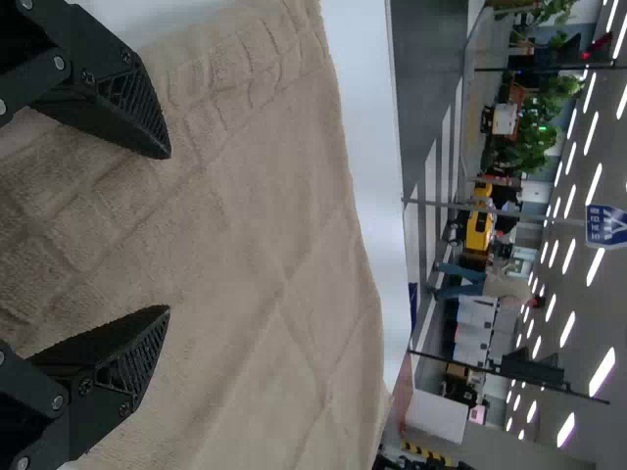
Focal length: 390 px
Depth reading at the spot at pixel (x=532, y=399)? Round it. 834 centimetres
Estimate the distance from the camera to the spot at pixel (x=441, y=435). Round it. 585 centimetres
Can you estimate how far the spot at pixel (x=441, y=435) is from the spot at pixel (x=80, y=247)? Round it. 680 centimetres
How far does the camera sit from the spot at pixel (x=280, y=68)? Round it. 29 centimetres
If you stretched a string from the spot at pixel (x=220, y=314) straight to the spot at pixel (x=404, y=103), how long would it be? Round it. 352 centimetres
